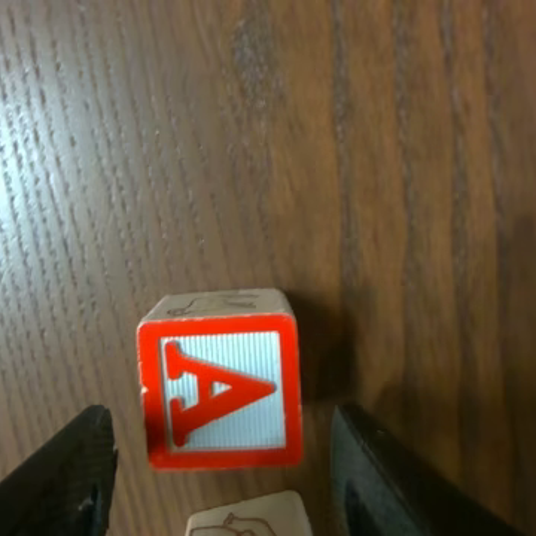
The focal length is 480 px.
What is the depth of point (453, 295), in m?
0.116
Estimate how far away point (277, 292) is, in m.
0.110
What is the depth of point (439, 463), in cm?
12.1
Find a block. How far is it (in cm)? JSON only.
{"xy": [218, 355], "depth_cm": 8.5}
